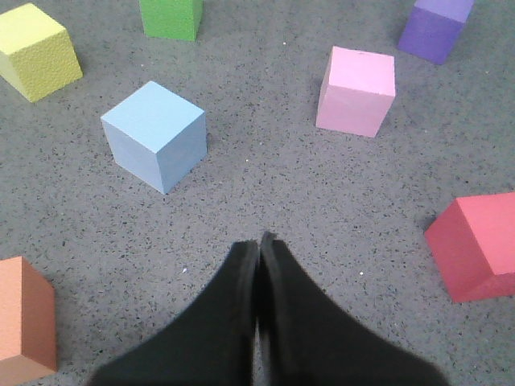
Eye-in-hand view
Compared to the purple cube at pixel (435, 24), which way vertically is the orange cube at pixel (27, 301) in the image, down or up?
down

With the blue block at pixel (154, 130) as the reference, is the purple cube at pixel (435, 24) to its left or right in the image?
right

On the image's horizontal axis, does the purple cube at pixel (435, 24) fall left or right of the orange cube at pixel (27, 301)?
right

